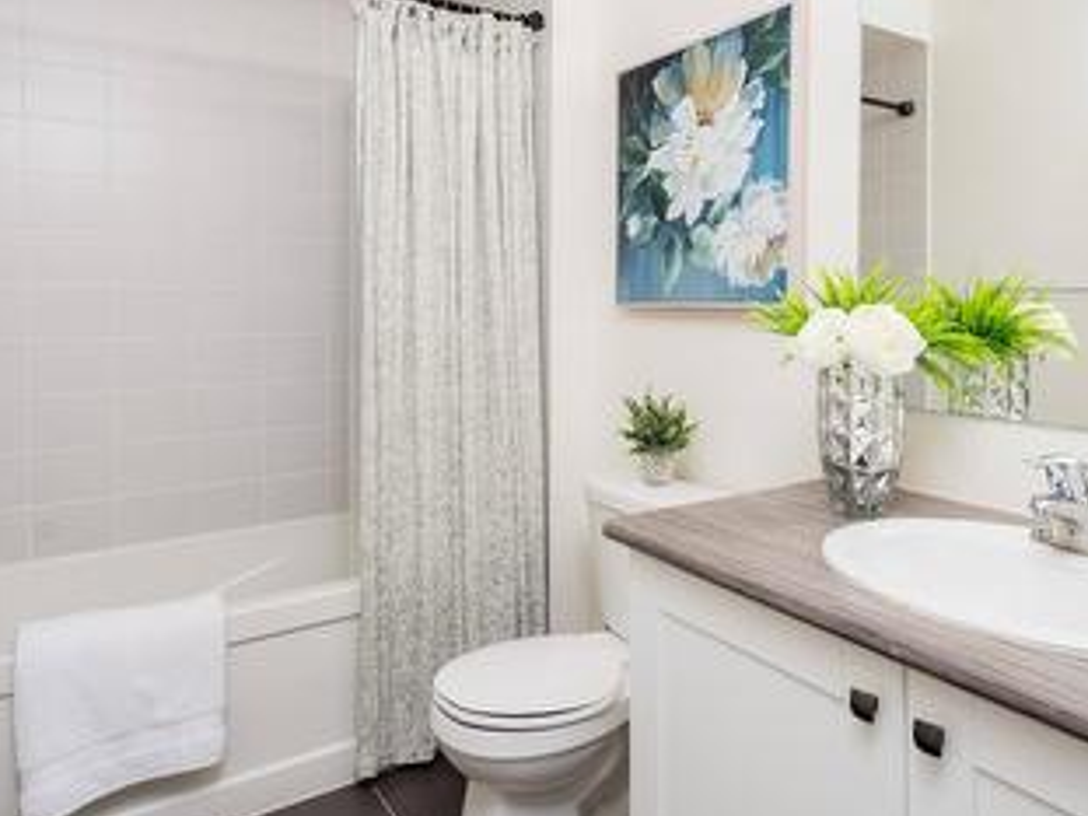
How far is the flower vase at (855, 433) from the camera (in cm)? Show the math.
Edge pixels: (860, 369), (860, 517)
Real span ≈ 23.7 cm
Apparent span = 517 - 369 = 148 px
Focal length ≈ 760 px
Distance from the camera = focal length * real span / apparent span = 760 * 23.7 / 148 = 121.7 cm
